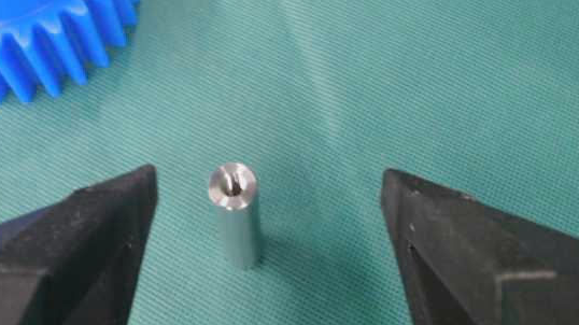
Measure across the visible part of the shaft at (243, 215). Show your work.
True span ≈ 1.1 cm
Endpoints: (217, 217), (259, 214)
Apparent span = √((259 - 217)² + (217 - 214)²) = 42 px
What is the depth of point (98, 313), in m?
0.124
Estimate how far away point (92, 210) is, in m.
0.120
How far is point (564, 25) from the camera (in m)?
0.241
